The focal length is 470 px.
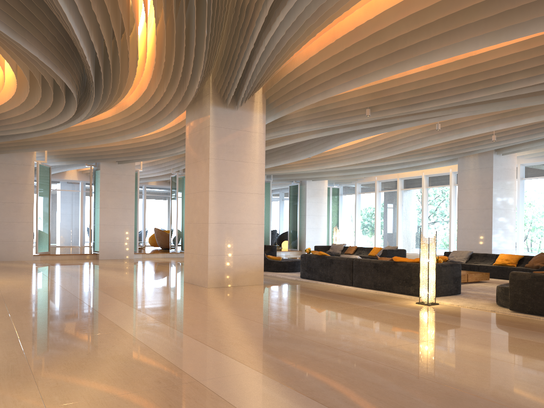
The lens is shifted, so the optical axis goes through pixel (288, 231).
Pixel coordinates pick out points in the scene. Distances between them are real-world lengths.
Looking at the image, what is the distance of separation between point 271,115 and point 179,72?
2.57 metres

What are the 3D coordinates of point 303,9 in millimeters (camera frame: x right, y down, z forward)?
(165, -2474, 5265)

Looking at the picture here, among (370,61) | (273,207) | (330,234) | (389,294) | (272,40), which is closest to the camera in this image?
(272,40)

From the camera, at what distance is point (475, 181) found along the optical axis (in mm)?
14651

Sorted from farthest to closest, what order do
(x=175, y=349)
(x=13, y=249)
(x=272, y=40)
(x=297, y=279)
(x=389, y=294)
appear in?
(x=13, y=249)
(x=297, y=279)
(x=389, y=294)
(x=272, y=40)
(x=175, y=349)

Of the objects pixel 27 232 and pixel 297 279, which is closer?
pixel 297 279

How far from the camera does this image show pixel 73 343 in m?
4.55

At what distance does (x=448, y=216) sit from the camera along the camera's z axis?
61.3 ft

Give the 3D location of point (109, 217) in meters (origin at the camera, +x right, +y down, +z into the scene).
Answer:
(-6.56, -0.50, 17.24)

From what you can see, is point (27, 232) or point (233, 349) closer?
point (233, 349)

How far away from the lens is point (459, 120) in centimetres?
1124

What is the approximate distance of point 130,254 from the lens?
17691 millimetres

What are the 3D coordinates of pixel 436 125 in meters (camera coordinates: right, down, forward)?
(3.42, -2.45, 10.89)

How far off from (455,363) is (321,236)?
734 inches

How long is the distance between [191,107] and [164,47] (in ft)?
7.32

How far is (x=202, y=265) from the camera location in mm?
9306

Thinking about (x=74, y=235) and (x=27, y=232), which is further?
(x=74, y=235)

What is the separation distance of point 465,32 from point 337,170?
13.7 m

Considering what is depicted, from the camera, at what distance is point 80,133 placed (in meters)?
13.2

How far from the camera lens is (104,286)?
9.19 metres

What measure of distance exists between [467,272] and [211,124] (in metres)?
6.58

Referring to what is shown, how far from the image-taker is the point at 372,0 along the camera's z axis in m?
6.15

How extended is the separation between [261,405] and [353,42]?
18.1 feet
